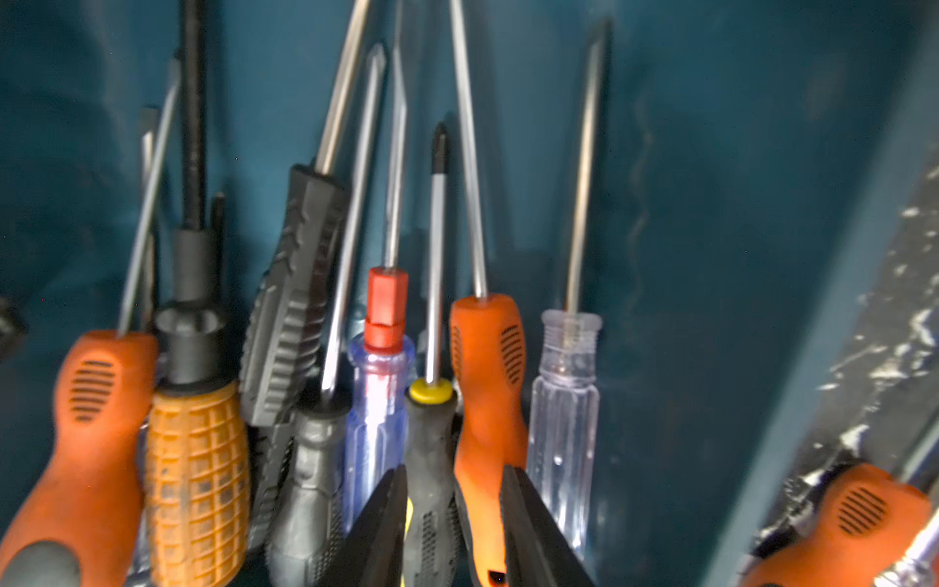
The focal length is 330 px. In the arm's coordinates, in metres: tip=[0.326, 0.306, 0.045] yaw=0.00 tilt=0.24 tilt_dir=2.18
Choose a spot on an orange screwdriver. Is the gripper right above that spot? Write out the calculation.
Orange screwdriver: pixel (70, 536)
Going straight down, the gripper lands at: (463, 465)
Offset right in the image ~ -0.104 m
Offset up in the image ~ -0.010 m
Image right, in the arm's axes = (cos(yaw), sin(yaw)) = (cos(0.00), sin(0.00)) = (1.000, 0.000)
Image up, in the arm's axes = (-sin(yaw), cos(yaw)) = (0.000, 1.000)
Move = offset right * image right + offset up * image up = -0.104 * (1.000, 0.000) + (-0.010) * (0.000, 1.000) = (-0.104, -0.010) m
New position = tip + move = (0.326, 0.306) + (-0.104, -0.010) = (0.222, 0.296) m
Distance to move = sqrt((-0.104)**2 + (-0.010)**2) = 0.104 m
Lined up (within 0.02 m)? 0.104 >= 0.02, so no
